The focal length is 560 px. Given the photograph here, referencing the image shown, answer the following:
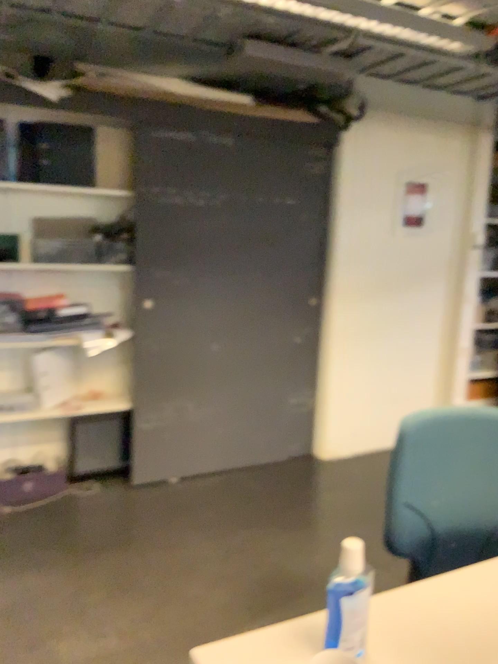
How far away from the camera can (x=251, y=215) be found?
3.32m

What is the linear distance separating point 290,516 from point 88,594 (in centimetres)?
113

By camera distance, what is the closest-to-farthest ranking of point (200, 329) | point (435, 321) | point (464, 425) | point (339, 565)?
point (339, 565), point (464, 425), point (200, 329), point (435, 321)

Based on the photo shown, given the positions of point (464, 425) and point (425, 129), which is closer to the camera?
point (464, 425)

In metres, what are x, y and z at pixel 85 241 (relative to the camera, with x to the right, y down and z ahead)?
(-0.90, -0.49, 3.10)

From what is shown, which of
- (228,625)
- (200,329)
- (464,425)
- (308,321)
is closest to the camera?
(464,425)

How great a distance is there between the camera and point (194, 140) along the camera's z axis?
10.1 feet

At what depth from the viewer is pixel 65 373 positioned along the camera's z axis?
3211 mm

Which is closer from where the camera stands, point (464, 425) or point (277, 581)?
point (464, 425)

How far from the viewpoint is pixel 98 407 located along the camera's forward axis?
10.8 feet

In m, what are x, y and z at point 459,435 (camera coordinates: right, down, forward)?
(0.53, 0.27, 1.42)

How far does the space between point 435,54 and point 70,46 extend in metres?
1.44

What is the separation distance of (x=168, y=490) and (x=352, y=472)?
1215 mm

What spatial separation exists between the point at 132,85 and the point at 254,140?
2.55ft

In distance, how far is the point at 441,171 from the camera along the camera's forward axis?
386 centimetres

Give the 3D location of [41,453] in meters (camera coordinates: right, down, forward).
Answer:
(-1.21, 0.72, 3.29)

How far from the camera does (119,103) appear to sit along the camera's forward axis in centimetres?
284

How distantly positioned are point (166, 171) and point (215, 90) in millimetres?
493

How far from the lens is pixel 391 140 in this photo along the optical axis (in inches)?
143

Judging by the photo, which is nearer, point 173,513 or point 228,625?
point 228,625

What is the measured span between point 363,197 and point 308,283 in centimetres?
65

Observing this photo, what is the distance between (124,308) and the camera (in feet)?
11.1

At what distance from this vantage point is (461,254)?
159 inches
